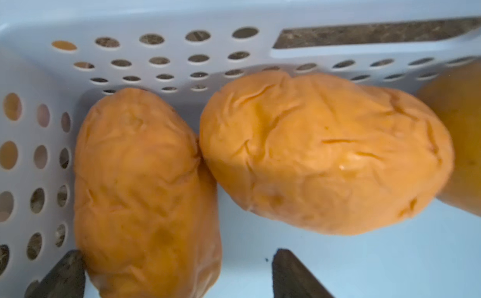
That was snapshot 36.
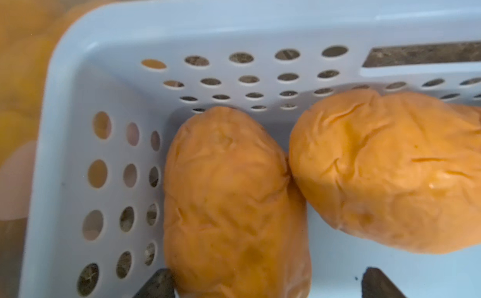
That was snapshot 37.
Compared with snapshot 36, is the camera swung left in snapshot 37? yes
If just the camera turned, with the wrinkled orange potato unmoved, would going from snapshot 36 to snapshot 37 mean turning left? yes
